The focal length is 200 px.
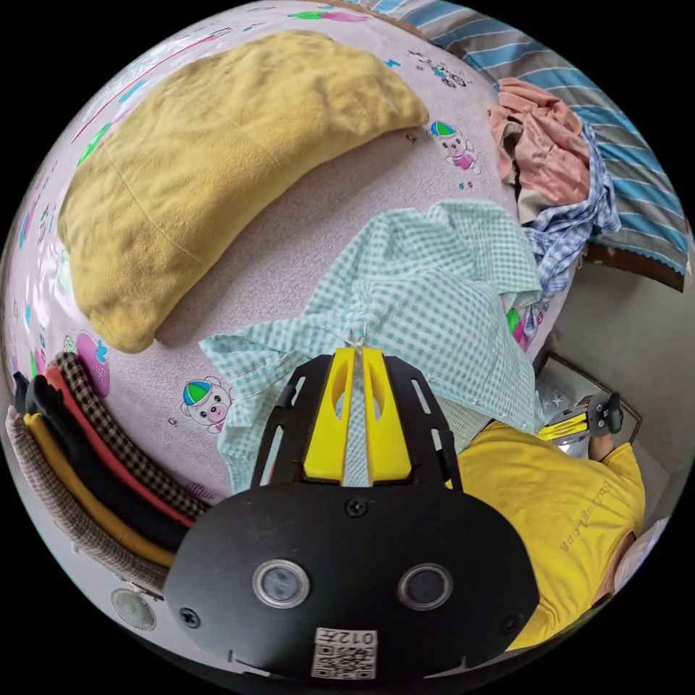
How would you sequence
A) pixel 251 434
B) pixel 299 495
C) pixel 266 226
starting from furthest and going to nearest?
1. pixel 251 434
2. pixel 266 226
3. pixel 299 495

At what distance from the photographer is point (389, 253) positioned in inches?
13.21

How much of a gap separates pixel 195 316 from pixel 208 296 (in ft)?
0.150

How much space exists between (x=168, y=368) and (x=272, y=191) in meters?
0.379

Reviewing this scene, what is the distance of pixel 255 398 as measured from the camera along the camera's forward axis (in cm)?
32.9

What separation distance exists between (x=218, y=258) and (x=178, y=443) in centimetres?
44.6

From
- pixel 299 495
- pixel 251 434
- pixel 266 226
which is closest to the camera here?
pixel 299 495

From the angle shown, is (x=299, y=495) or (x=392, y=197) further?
(x=392, y=197)

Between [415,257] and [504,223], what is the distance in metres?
0.287

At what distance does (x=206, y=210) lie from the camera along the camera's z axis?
18.1 cm

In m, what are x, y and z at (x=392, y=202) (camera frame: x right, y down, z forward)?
(0.080, -0.287, 0.318)

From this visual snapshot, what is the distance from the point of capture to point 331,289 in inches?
13.76

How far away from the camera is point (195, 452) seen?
0.392 m

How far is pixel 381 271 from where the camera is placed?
0.341m

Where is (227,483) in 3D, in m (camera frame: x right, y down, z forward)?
(-0.341, 0.356, 0.441)

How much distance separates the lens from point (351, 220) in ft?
1.041

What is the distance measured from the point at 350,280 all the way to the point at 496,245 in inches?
15.01

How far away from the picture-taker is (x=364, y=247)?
0.330m

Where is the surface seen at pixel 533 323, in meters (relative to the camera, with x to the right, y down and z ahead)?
(0.584, -0.098, 0.492)

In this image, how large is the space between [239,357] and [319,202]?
0.966 ft

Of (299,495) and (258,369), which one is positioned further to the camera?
(258,369)

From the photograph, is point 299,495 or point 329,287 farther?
point 329,287

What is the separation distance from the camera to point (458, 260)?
364mm
